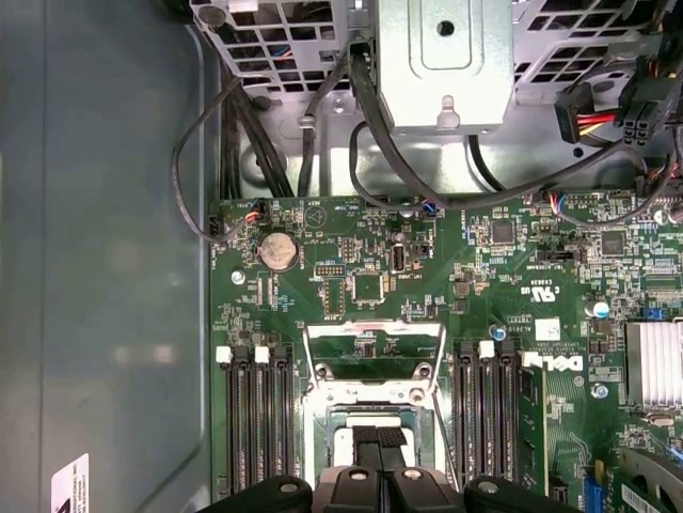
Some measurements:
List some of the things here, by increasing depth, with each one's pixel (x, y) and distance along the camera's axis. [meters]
black cable: [361, 79], 0.163 m
black power connector: [575, 100], 0.188 m
perforated metal drive cage: [283, 49], 0.198 m
silver heat sink: [654, 350], 0.212 m
black memory slot: [467, 364], 0.215 m
black cable: [337, 74], 0.215 m
black cable: [667, 172], 0.215 m
black memory slot: [509, 367], 0.221 m
black memory slot: [488, 368], 0.222 m
black memory slot: [458, 388], 0.226 m
black cable: [233, 84], 0.226 m
green motherboard: [522, 316], 0.227 m
black memory slot: [283, 376], 0.229 m
black memory slot: [231, 372], 0.230 m
black memory slot: [269, 450], 0.230 m
black memory slot: [250, 404], 0.231 m
black memory slot: [241, 386], 0.231 m
black memory slot: [260, 426], 0.231 m
black cable: [474, 146], 0.235 m

